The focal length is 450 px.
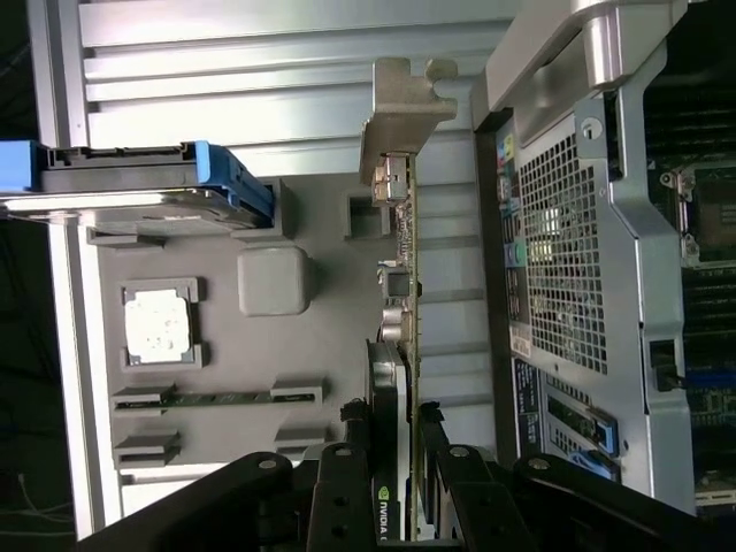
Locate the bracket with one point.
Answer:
[405, 109]

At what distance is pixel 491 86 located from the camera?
276 mm

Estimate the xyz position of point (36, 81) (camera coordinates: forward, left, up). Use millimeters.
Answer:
(332, 245, 149)

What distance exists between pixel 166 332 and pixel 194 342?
0.020 m

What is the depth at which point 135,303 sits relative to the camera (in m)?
0.313

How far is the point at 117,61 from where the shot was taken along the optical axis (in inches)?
13.11

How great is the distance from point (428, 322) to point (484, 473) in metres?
0.241

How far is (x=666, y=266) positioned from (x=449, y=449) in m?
0.119

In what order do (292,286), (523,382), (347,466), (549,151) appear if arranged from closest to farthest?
(347,466) → (292,286) → (549,151) → (523,382)

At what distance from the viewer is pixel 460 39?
332 mm

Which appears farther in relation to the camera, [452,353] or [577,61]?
[452,353]

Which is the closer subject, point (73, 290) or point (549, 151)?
point (549, 151)

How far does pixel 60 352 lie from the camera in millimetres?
335

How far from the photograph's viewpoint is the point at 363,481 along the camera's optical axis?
0.304ft

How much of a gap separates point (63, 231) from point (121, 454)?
0.168 metres

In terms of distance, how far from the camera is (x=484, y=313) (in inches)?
13.26

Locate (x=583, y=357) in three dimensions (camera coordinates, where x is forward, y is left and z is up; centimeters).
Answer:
(21.8, -10.5, -3.6)

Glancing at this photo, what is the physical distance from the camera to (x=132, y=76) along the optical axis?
1.094 ft
